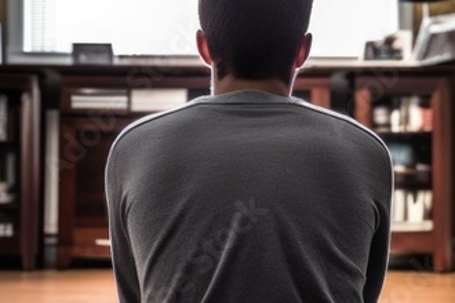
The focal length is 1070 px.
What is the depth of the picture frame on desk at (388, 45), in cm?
511.3
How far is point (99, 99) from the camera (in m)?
4.848
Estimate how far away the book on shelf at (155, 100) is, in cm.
485.2
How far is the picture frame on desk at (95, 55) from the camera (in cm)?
503.1
